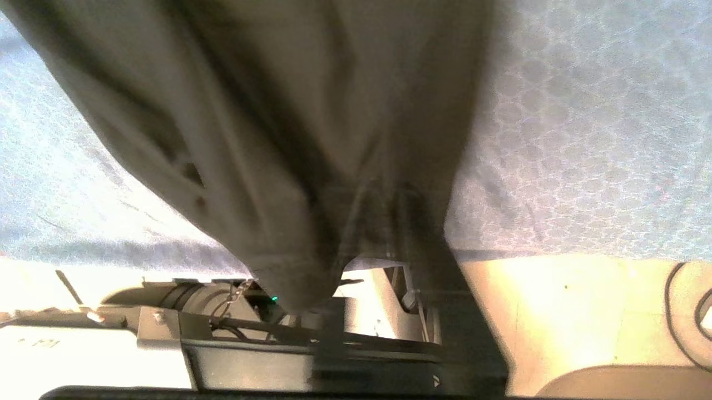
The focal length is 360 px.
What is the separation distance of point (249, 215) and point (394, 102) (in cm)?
8.6

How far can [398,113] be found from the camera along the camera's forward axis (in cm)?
12.7

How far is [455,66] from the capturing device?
11.5cm

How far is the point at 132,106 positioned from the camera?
15.0 cm

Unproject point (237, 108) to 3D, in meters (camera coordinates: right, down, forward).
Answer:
(-0.047, -0.036, 0.138)

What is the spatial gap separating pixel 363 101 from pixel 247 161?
0.06 metres

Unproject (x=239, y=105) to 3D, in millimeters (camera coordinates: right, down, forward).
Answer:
(-46, -37, 138)

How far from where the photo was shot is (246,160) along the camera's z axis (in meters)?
0.15

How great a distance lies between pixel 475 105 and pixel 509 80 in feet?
0.04

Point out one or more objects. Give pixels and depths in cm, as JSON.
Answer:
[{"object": "garment", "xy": [278, 110], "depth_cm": 13.8}]

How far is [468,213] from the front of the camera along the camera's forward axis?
158 millimetres

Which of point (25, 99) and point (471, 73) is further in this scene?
point (25, 99)

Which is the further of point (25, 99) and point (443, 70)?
point (25, 99)

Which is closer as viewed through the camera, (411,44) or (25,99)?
(411,44)

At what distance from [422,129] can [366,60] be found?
0.102 ft

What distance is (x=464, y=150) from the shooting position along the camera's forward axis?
13.6 centimetres

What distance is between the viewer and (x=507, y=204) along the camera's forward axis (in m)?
0.15

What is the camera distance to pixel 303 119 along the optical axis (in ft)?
0.45
